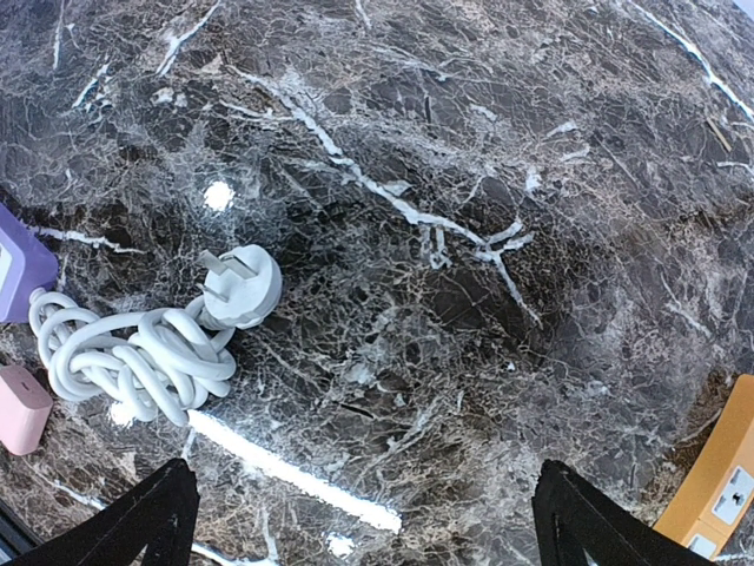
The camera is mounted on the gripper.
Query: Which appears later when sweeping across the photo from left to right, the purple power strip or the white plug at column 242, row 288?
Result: the white plug
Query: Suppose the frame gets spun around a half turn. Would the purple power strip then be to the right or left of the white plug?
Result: right
